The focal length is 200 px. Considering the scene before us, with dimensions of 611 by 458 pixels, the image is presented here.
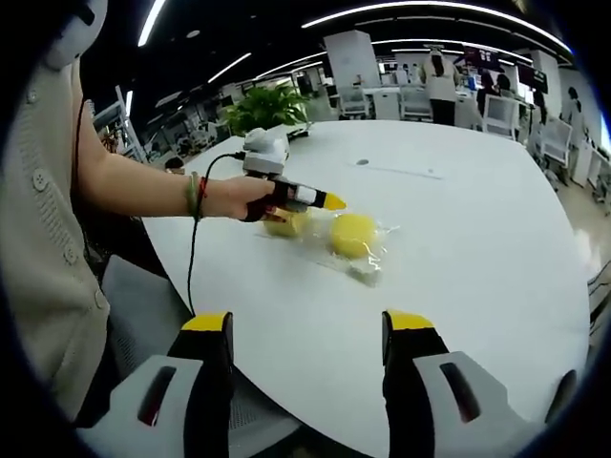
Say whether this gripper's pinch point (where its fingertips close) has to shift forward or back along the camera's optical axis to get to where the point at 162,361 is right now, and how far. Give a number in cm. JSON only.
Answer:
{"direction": "back", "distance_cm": 7.7}

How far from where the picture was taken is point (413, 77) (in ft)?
11.89

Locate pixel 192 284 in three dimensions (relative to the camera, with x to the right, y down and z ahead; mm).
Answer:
(-249, 128, 377)

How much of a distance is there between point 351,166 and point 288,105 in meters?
0.43

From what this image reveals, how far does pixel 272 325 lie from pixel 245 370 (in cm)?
8.2

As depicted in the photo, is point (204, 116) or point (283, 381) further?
point (204, 116)

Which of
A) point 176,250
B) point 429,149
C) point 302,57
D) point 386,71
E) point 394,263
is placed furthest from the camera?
point 302,57

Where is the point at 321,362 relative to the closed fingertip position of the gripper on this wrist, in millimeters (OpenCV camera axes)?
(7, 117, 85)

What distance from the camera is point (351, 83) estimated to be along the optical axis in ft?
13.90

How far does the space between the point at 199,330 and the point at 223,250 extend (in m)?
0.39

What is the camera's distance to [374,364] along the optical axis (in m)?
0.19

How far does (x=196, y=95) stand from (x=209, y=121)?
3.193ft

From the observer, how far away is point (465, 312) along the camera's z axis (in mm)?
194

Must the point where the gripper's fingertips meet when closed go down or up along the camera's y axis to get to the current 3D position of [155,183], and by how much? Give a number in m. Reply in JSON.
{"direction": "up", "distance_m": 0.119}

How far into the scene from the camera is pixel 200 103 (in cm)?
451.5

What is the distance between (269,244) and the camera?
0.41 metres

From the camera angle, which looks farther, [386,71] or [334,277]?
[386,71]

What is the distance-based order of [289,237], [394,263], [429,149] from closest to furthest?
[394,263]
[289,237]
[429,149]

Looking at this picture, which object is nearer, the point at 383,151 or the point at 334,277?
the point at 334,277

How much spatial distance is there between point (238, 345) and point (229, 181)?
25.2 centimetres

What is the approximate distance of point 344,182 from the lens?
52.8cm

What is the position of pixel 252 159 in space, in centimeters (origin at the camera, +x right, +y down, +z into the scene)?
(-8.3, -10.2, 29.0)

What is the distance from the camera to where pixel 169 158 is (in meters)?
2.23

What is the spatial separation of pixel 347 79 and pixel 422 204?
5460 mm

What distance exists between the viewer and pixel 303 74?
4.64 metres

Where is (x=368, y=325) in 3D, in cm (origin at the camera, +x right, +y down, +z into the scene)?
(8.2, 13.2, 23.5)

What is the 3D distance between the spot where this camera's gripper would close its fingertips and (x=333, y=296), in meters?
0.17
